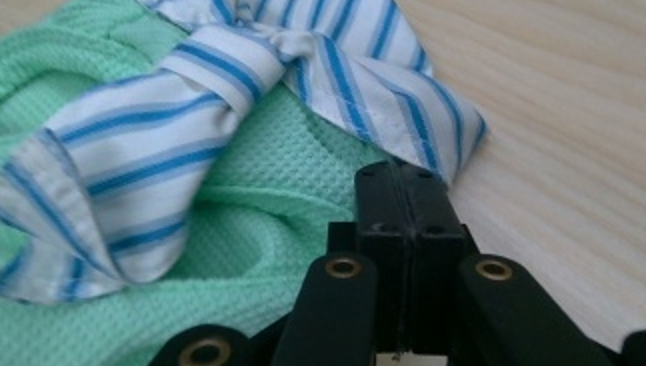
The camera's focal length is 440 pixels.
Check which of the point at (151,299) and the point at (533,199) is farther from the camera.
Given the point at (151,299) and the point at (533,199), the farther one from the lens is the point at (533,199).
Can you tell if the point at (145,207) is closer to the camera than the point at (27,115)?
yes
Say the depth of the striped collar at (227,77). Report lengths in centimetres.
The camera depth at the striped collar at (227,77) is 10 cm.
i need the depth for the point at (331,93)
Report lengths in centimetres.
The camera depth at the point at (331,93) is 11 cm.
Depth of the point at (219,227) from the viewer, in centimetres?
The camera sees the point at (219,227) at a depth of 10 cm.
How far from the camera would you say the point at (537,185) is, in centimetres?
From where the picture was taken, the point at (537,185) is about 12 cm away.
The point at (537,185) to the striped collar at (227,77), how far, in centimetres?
From the point at (537,185) to the striped collar at (227,77) it is 9 cm.
